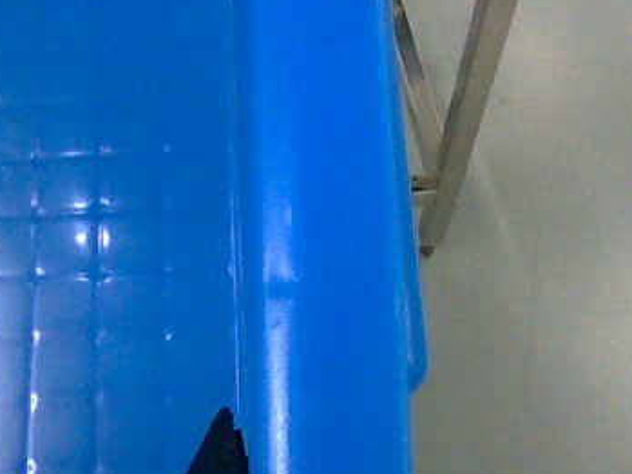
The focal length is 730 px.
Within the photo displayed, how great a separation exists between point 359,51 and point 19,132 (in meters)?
0.200

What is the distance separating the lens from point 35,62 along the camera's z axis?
0.832ft

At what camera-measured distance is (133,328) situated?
0.747 feet

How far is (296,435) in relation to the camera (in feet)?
0.232

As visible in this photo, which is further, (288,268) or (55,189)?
(55,189)

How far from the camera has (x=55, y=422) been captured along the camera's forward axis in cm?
21.8

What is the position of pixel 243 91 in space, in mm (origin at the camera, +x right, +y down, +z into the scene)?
(-8, -16, 80)

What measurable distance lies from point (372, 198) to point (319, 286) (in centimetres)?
1.1

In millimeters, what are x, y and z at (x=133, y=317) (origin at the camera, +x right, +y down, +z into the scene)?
(-59, 26, 229)

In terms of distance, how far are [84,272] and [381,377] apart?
0.599ft

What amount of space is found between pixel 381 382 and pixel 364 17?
40 millimetres

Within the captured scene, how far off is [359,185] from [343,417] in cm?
2.4

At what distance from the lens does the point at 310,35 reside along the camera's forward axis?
0.263 feet

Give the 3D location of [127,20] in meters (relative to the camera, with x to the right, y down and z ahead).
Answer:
(-0.069, -0.079, 0.260)

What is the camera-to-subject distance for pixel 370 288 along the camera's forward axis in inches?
2.92

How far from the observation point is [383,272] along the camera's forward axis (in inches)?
2.93

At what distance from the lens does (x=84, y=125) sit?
25.0cm

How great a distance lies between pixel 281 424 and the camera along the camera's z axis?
2.81 inches

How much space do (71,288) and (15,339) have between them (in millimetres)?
24

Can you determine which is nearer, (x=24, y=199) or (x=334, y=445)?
(x=334, y=445)

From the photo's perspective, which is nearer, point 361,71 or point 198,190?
point 361,71
